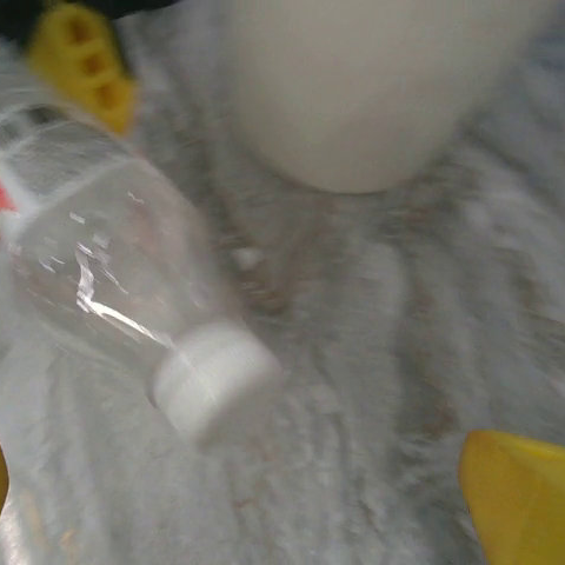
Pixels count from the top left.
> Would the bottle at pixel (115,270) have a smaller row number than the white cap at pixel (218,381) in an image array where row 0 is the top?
yes
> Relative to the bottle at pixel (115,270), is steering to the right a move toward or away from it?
away from
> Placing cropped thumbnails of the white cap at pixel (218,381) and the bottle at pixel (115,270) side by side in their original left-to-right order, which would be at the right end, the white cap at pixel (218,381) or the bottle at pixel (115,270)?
the white cap
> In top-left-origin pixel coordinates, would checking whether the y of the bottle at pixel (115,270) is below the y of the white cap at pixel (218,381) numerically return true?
yes
